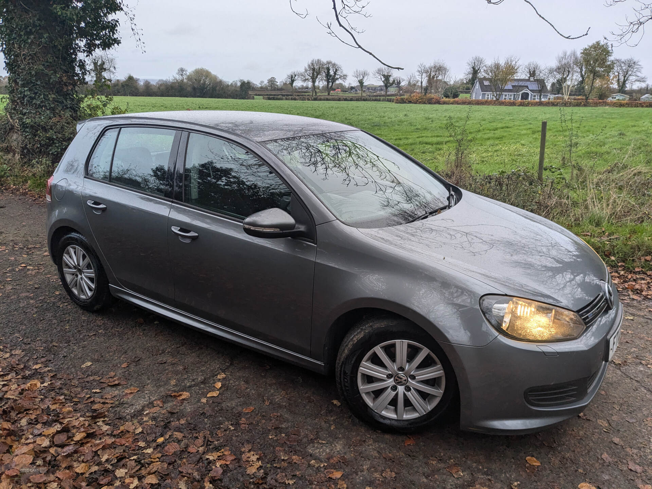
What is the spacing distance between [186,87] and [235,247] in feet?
89.1

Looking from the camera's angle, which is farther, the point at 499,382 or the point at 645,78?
the point at 645,78

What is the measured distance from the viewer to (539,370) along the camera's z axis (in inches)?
101

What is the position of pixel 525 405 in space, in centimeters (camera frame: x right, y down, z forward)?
(104, 84, 262)

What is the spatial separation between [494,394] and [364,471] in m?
0.81

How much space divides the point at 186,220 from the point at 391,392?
1835mm

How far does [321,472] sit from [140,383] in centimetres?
156

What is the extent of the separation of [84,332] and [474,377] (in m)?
3.34

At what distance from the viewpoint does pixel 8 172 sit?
1203 cm

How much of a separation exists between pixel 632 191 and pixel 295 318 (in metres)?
7.05

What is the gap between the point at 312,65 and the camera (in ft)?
104

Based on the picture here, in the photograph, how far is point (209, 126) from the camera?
3.66m

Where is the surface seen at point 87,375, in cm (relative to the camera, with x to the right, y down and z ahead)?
(-173, 95, 367)

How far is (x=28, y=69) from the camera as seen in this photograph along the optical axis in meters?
12.0

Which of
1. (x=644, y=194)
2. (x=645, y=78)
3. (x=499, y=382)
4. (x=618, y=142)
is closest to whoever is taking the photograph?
(x=499, y=382)

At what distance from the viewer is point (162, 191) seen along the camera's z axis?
3.79 metres

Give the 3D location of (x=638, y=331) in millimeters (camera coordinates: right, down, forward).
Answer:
(2717, 761, 4391)

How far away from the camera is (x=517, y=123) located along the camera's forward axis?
27.5 meters

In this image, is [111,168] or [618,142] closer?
[111,168]

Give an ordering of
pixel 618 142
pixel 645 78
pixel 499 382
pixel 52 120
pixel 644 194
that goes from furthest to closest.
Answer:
1. pixel 645 78
2. pixel 618 142
3. pixel 52 120
4. pixel 644 194
5. pixel 499 382

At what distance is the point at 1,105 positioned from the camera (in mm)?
16141

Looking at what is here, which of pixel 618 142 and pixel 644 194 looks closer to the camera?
pixel 644 194

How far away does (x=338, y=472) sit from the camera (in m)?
2.70
